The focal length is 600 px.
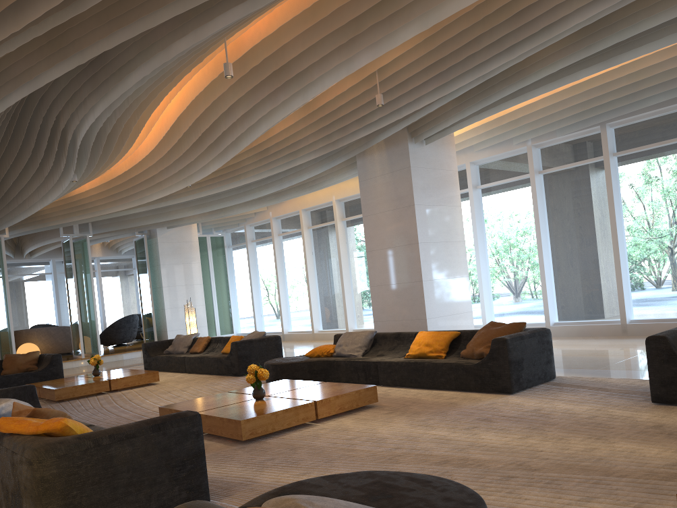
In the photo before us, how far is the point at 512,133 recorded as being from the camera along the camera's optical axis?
10.8 meters

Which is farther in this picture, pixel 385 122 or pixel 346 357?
pixel 385 122

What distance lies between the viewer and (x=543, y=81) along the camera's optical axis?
7786mm

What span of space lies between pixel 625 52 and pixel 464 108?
7.24ft

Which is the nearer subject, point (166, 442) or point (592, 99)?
point (166, 442)

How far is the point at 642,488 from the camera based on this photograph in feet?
9.94

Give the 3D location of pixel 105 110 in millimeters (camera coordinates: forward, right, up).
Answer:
(7435, -2808, 1725)

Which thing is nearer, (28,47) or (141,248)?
(28,47)

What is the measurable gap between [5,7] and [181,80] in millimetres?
3201

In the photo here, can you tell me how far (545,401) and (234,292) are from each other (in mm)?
14690

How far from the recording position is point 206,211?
1482cm

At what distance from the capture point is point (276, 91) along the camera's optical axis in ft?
24.7

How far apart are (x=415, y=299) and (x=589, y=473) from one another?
21.3ft

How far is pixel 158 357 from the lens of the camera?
38.9ft

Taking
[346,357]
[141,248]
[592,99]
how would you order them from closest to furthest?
[346,357]
[592,99]
[141,248]

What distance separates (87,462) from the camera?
3116 millimetres

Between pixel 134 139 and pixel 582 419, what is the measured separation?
7924 millimetres

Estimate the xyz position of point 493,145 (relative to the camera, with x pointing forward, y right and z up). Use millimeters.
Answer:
(11462, 2955, 2066)

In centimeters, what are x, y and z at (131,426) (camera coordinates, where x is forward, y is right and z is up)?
(334, -116, -96)

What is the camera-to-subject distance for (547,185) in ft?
35.6

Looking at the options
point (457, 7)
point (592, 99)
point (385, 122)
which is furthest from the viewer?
point (592, 99)

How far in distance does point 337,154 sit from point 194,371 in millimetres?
4660

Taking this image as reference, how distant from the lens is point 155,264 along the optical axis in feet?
56.5
